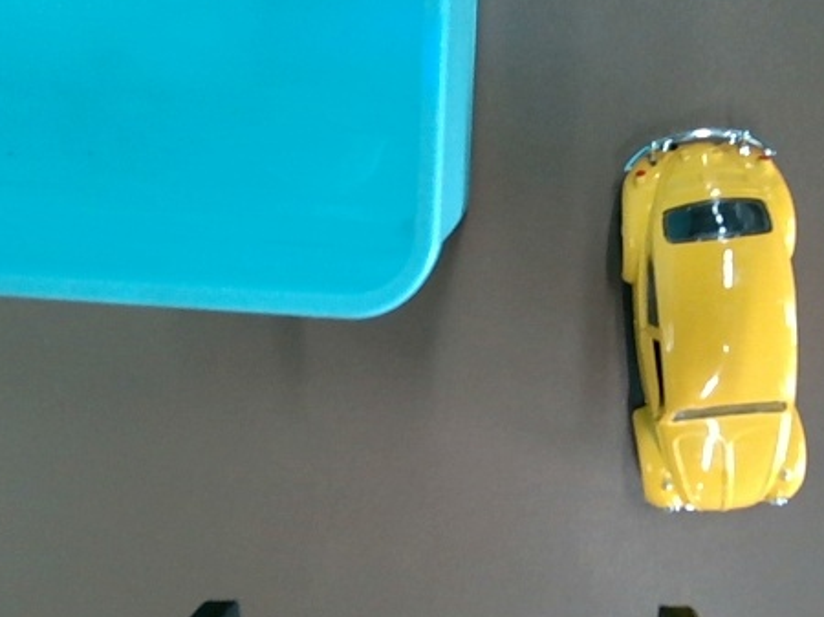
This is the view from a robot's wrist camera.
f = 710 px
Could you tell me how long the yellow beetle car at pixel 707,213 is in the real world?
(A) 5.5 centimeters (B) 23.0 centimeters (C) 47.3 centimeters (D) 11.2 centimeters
(D) 11.2 centimeters
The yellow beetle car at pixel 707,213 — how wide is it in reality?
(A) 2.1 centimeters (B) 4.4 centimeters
(B) 4.4 centimeters
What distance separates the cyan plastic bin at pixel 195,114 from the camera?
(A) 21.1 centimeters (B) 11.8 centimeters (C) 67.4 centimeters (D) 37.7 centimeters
(A) 21.1 centimeters
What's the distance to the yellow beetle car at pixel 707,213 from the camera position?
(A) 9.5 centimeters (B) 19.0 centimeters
(B) 19.0 centimeters
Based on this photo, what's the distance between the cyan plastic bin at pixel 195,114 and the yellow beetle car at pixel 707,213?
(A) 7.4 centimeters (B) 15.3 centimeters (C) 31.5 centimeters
(B) 15.3 centimeters
